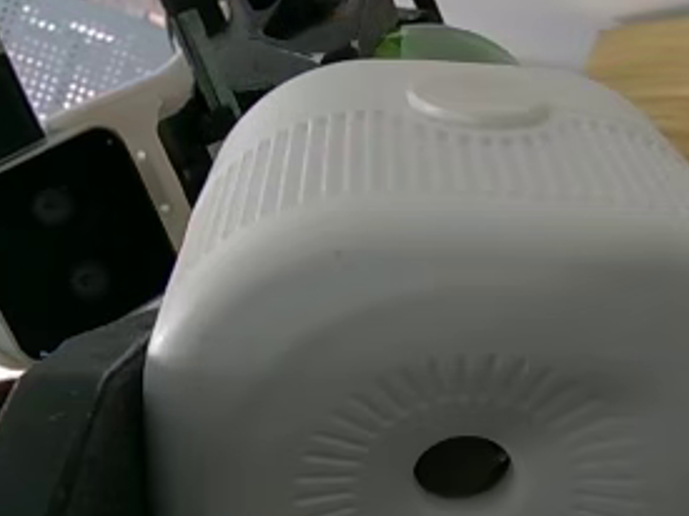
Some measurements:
How far off is the spot at (73, 121) from the heater located at (482, 442)? Reply in plain English.
They're about 15.2 centimeters apart.
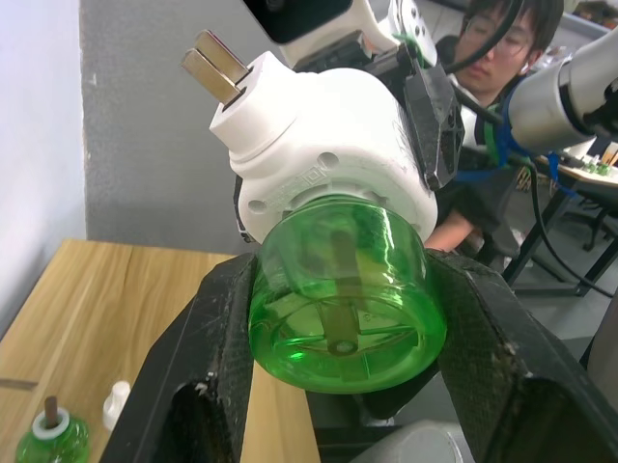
How far off is the spot at (224, 78) from the spot at (290, 78)? Reply in plain English.
They're about 1.6 centimeters apart.
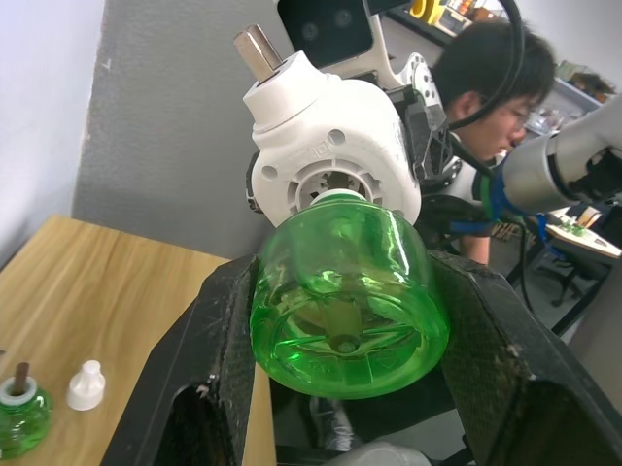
How far off is the small white cap located at (86, 385) from the spot at (368, 125)? Reply in plain English.
They're about 30.1 centimeters apart.
